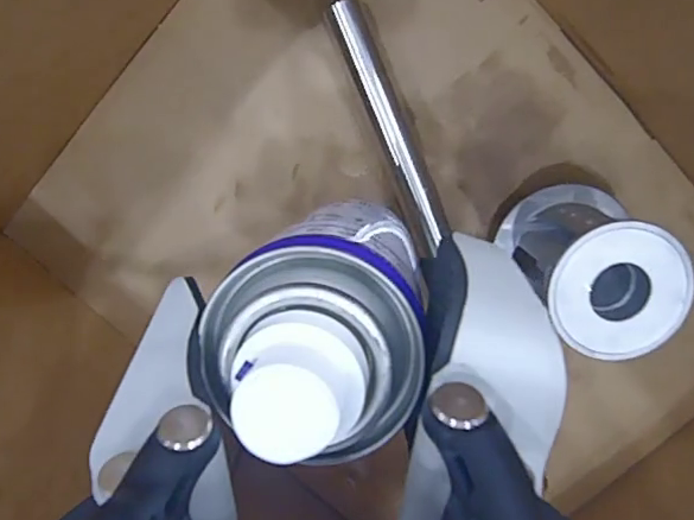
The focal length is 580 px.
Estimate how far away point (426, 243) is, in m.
0.233
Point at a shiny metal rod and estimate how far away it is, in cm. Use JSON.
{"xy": [383, 115], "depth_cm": 21.7}
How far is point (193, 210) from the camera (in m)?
0.244
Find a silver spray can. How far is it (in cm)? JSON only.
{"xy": [281, 401], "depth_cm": 9.1}
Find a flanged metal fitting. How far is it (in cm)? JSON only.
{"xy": [611, 285], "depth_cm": 18.8}
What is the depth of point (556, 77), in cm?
22.2
